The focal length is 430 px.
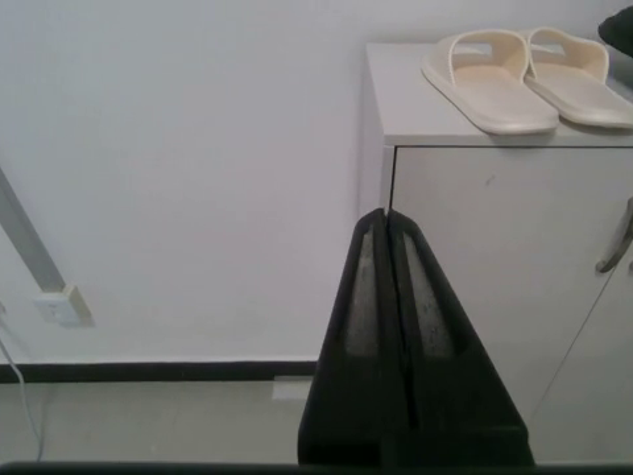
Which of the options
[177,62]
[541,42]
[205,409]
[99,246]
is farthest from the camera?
[205,409]

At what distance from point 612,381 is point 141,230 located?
610 millimetres

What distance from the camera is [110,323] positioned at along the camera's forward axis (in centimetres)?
71.7

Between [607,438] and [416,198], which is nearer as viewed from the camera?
[416,198]

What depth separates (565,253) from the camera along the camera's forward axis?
1.092 ft

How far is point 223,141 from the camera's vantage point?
1.705 ft

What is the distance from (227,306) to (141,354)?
20.2cm

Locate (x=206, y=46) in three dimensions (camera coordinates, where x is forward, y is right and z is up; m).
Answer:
(0.458, -0.115, 0.198)

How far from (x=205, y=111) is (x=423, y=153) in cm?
31.0

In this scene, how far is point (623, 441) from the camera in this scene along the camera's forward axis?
54.2 cm

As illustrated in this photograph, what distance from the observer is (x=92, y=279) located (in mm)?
655

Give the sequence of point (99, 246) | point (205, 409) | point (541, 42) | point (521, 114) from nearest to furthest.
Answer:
point (521, 114) → point (541, 42) → point (99, 246) → point (205, 409)

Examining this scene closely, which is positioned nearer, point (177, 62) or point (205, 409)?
point (177, 62)

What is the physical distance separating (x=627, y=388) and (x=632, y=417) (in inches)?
3.01

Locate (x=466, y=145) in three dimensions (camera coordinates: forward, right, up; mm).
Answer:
(272, 96, 59)

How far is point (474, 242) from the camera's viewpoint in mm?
322

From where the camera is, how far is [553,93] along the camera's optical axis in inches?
11.37

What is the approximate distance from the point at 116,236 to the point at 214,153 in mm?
195

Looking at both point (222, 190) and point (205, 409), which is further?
point (205, 409)

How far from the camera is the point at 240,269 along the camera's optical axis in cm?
64.1

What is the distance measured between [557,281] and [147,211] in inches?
19.27

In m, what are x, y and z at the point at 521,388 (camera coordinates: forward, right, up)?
(0.462, 0.229, -0.169)

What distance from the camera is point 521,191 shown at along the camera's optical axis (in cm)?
29.5
